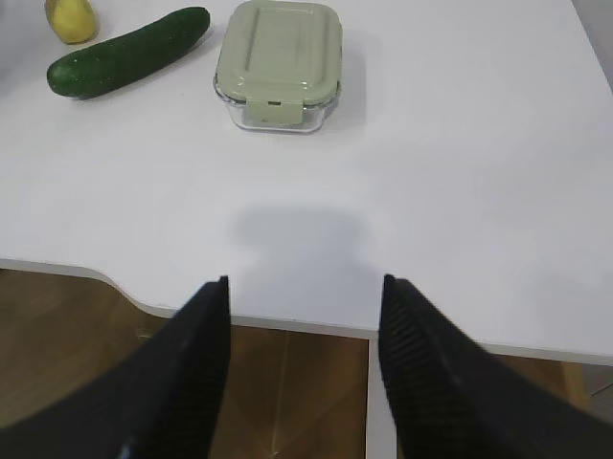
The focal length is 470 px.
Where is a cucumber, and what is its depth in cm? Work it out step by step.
Pixel: (127, 52)
Edge pixels: (50, 88), (209, 25)
Span in the image = √((209 − 50)² + (88 − 25)²) = 171 px
True span ≈ 16.7 cm
Depth = focal length × true span ÷ span in the image = 470 × 16.7 ÷ 171 = 45.9 cm
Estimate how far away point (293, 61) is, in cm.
39.6
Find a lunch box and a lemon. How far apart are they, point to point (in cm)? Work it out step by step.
Lunch box: pixel (279, 62), depth ≈ 39.5 cm
Lemon: pixel (71, 19), depth ≈ 46.7 cm
Difference in the image plane ≈ 21.9 cm
Depth difference = 46.7 − 39.5 = 7.2 cm
Distance = √(difference in the image plane² + depth difference²) = √(21.9² + 7.2²) = 23.1 cm
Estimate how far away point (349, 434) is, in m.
1.105
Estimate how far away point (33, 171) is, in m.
0.390
